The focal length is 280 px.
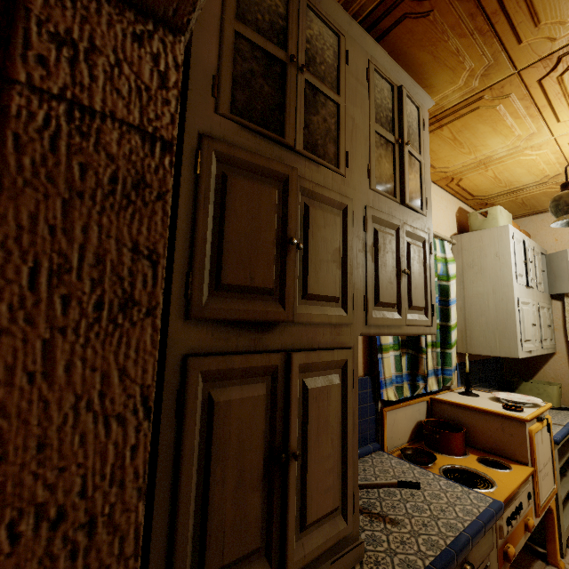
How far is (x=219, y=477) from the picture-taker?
0.68m

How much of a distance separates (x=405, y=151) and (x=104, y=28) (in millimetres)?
1257

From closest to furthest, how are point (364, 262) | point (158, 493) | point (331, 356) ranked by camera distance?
point (158, 493)
point (331, 356)
point (364, 262)

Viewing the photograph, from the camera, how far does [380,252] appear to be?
1.17 metres

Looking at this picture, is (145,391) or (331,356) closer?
(145,391)

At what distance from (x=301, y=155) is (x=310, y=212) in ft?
0.64

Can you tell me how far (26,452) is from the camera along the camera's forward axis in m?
0.36

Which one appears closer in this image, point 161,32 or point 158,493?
point 161,32

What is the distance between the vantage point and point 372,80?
1260 millimetres

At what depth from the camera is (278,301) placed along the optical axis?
0.82 meters

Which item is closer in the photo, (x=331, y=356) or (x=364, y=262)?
(x=331, y=356)

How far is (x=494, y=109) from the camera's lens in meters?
1.76

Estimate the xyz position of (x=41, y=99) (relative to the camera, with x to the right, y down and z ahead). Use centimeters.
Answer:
(-35, -26, 40)

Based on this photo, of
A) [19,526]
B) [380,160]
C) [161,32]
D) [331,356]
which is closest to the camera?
[19,526]

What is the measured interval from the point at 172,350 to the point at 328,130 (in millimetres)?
932

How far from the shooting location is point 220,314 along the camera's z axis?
712 millimetres

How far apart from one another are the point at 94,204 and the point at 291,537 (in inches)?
36.6

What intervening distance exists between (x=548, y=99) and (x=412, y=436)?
2.27m

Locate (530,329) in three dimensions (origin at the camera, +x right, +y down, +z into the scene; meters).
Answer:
(2.10, 0.38, 2.43)

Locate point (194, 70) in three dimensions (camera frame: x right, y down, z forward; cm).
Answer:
(-24, -56, 74)

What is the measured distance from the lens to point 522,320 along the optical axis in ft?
7.84

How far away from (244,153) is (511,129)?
2.12 metres

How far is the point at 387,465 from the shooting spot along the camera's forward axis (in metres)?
1.58
